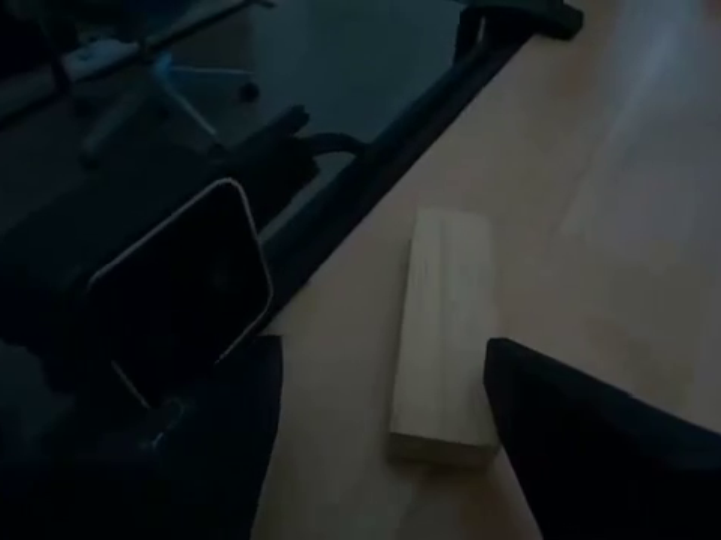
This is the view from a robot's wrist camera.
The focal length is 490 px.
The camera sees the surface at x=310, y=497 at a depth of 11 cm.
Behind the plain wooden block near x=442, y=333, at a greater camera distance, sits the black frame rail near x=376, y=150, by 7 cm.
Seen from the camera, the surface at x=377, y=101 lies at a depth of 173 cm.
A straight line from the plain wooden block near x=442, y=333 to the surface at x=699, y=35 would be 26 cm long.
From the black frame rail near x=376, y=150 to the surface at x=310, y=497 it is 13 cm.
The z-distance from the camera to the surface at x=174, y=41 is 206 cm.
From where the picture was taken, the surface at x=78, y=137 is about 158 cm away.
